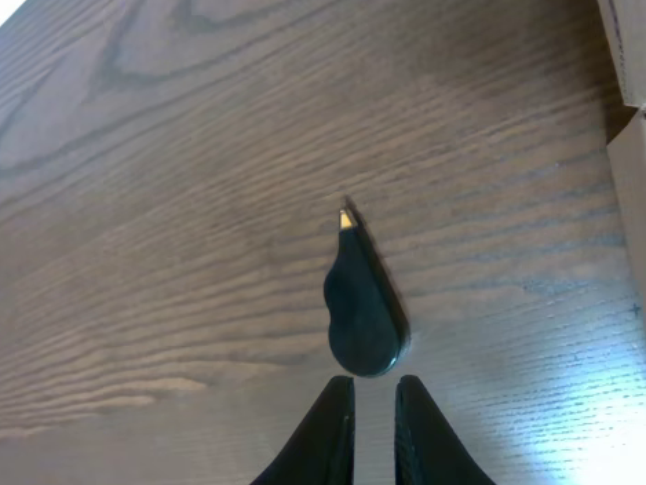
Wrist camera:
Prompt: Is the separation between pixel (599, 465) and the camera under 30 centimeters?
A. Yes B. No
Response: A.

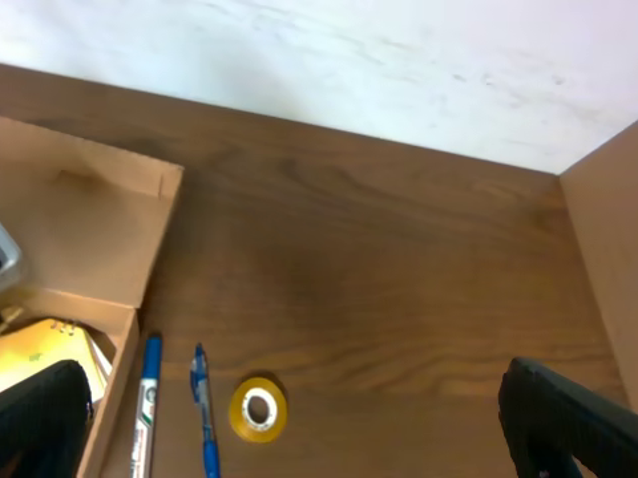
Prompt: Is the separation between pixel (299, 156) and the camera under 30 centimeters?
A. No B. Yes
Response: A.

